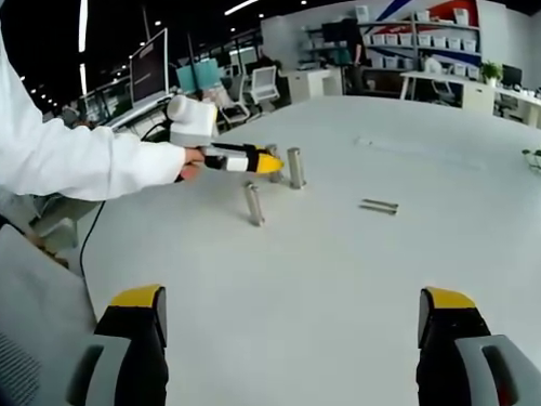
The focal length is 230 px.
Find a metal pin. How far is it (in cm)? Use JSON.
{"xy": [294, 152], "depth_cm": 33.9}
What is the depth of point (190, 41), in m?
1.603
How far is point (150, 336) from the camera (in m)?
0.060
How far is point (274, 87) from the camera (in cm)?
364.0
